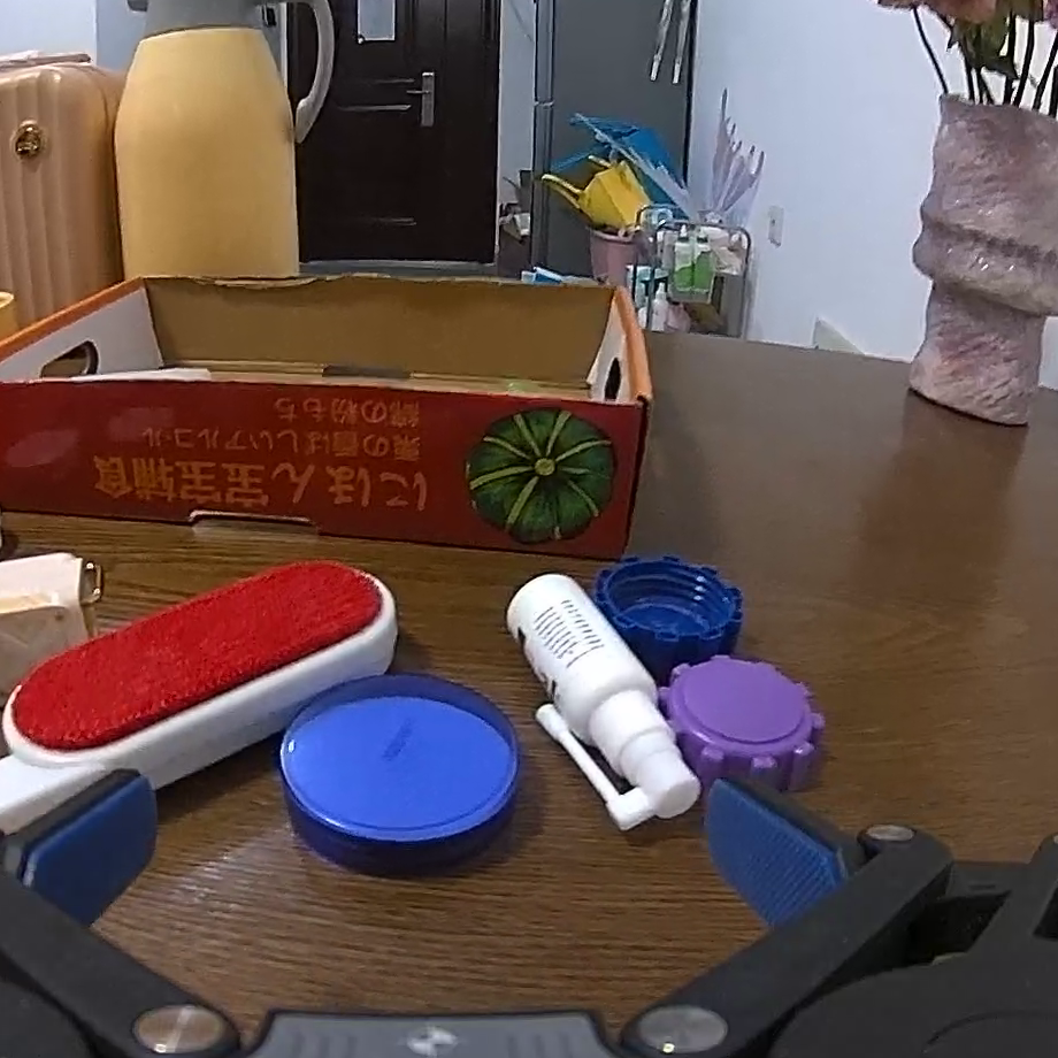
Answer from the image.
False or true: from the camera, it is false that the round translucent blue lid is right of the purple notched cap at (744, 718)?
true
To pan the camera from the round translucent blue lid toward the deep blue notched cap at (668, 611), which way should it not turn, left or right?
left
